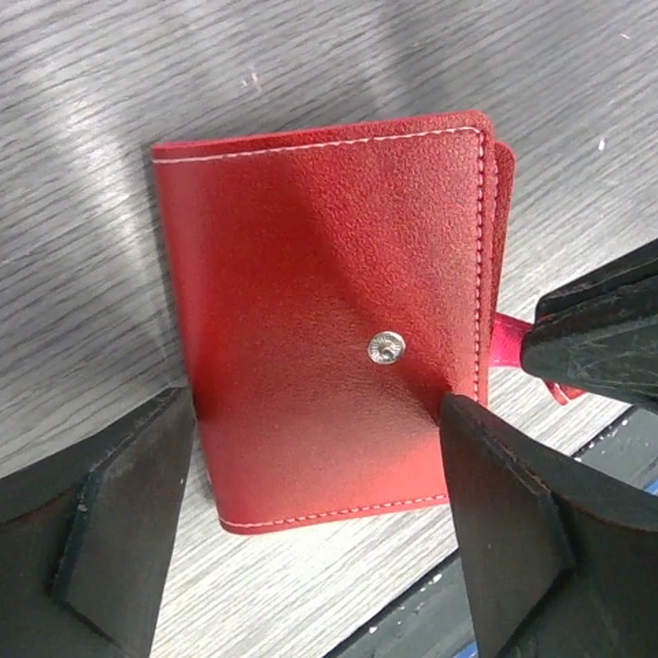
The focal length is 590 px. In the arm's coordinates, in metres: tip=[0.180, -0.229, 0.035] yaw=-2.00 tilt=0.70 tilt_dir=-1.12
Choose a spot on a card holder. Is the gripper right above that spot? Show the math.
Card holder: pixel (335, 225)
Going straight down, the gripper lands at: (312, 403)
Gap right in the image ≈ 0.002 m
Gap up in the image ≈ 0.046 m
Image right, in the arm's axes = (cos(yaw), sin(yaw)) = (cos(-2.00), sin(-2.00)) = (-0.416, -0.909)
Image up, in the arm's axes = (-sin(yaw), cos(yaw)) = (0.909, -0.416)
Move = gap right · image right + gap up · image up = 0.002 · (-0.416, -0.909) + 0.046 · (0.909, -0.416) = (0.041, -0.021) m
Goal = tip + move = (0.180, -0.229) + (0.041, -0.021) = (0.221, -0.250) m
Distance to move = √(0.041² + (-0.021)²) = 0.046 m
Lined up (within 0.02 m)? 0.046 ≥ 0.02, so no
